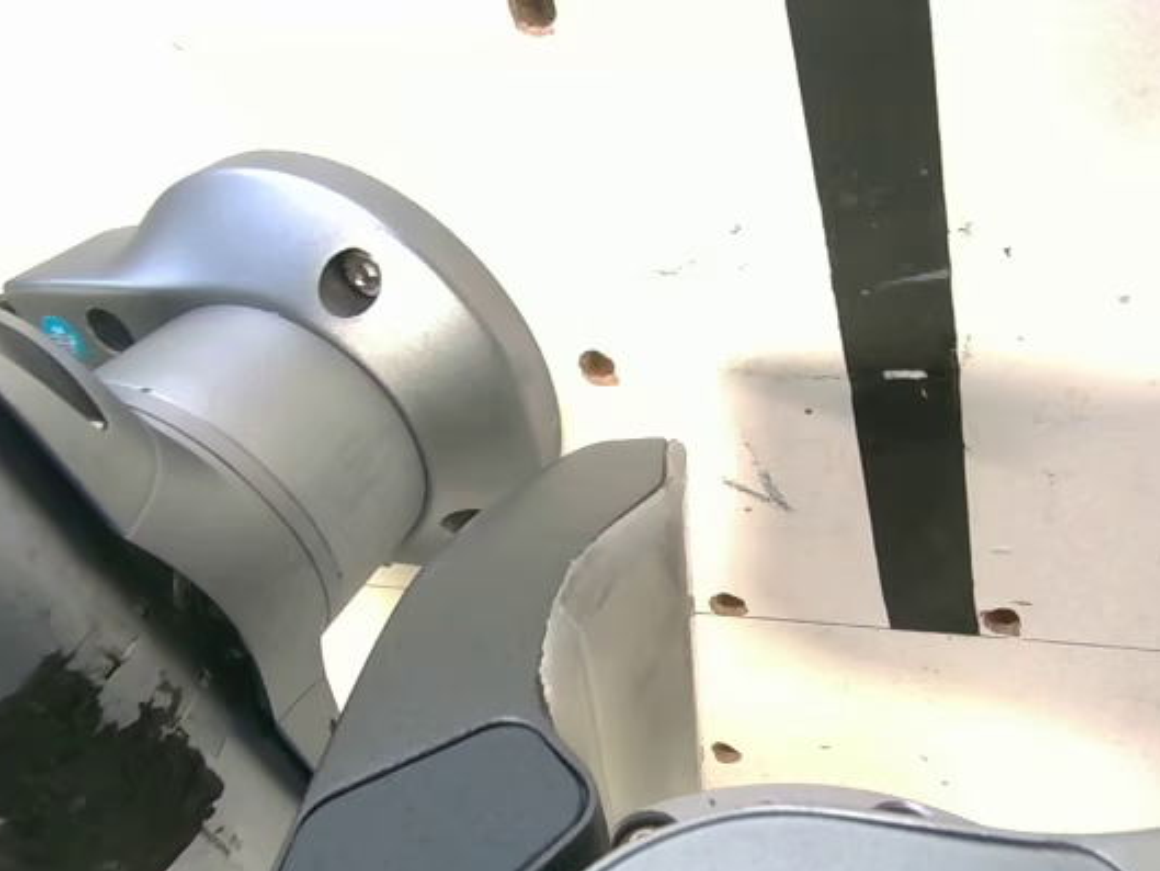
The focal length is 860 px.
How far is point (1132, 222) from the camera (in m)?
0.13
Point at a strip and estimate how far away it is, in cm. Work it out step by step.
Location: (893, 310)
Opposite edges: (837, 321), (953, 312)
Apparent size = sqrt((953 - 837)^2 + (321 - 312)^2) = 116 px
Actual size: about 2.0 cm
Distance from the camera = focal length * actual size / apparent size = 860 * 2.0 / 116 = 14.8 cm
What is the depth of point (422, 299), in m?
0.17
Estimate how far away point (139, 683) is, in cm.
13.0
